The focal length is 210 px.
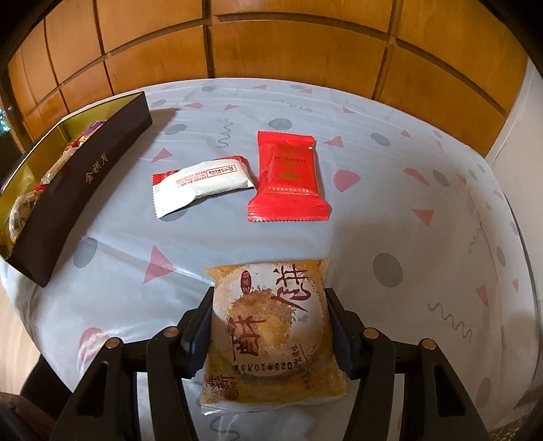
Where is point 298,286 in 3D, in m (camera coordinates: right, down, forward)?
(0.014, 0.025, 0.101)

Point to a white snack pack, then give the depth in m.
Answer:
[200, 183], 0.157 m

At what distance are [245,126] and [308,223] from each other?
161 millimetres

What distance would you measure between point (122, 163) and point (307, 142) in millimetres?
220

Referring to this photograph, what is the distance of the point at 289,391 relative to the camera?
3.00 inches

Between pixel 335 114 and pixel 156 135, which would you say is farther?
pixel 335 114

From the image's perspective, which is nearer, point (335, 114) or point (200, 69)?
point (335, 114)

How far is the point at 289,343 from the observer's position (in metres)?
0.087

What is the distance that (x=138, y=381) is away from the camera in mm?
88

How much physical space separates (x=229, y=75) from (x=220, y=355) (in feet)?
1.745

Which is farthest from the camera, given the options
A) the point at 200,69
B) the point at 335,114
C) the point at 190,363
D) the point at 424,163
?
the point at 200,69

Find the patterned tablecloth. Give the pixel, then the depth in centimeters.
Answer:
(407, 237), 15.6 centimeters

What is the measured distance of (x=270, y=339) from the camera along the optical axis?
3.45 inches

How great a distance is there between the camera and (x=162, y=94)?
12.46 inches

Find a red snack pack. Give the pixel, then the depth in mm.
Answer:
(288, 176), 162 mm

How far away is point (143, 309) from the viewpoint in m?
0.114

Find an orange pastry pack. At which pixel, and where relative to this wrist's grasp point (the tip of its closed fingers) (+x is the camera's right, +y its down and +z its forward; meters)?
(272, 326), offset (0.000, 0.005, -0.039)

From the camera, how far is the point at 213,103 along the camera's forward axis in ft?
0.901

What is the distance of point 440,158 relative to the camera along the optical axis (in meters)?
0.240

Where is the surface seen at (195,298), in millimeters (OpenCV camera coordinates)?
(-47, 39, 122)

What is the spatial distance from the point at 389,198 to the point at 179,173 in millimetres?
196
